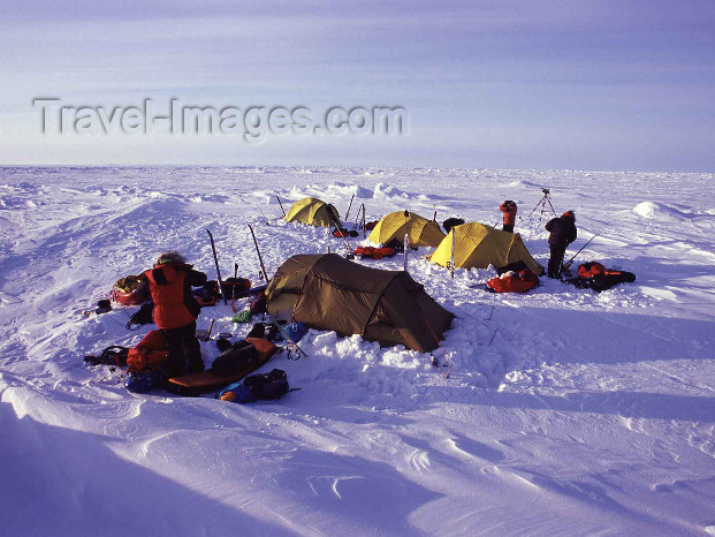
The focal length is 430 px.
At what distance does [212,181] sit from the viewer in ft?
157

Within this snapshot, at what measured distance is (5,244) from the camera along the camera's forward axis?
483 inches

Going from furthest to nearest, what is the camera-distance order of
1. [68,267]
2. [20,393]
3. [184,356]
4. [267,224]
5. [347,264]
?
[267,224], [68,267], [347,264], [184,356], [20,393]

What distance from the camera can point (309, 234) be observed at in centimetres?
1463

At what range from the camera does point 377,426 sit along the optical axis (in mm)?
4238

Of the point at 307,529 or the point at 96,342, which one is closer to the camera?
the point at 307,529

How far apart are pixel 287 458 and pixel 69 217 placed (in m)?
18.0

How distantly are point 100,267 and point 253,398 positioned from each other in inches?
309

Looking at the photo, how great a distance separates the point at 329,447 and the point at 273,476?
2.24 feet

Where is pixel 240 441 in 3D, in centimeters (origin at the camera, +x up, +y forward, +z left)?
(-142, 354, 96)

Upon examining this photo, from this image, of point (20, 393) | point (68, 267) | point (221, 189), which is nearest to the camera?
point (20, 393)

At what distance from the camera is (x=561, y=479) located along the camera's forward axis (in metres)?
3.43

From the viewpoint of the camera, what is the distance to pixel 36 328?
275 inches

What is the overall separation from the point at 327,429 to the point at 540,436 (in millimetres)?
2099

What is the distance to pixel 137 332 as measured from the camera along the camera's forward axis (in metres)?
6.72

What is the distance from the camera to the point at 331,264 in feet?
21.8

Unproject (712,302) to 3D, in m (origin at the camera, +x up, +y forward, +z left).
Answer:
(-0.63, 7.80, -6.61)

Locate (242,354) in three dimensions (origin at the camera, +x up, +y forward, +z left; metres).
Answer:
(-1.07, 5.38, 1.43)

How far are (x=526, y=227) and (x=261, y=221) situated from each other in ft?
33.0

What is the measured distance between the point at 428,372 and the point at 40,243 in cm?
1268

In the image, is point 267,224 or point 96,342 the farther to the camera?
point 267,224

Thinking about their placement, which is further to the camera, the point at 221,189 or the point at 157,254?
the point at 221,189

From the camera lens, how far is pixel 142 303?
24.9 feet
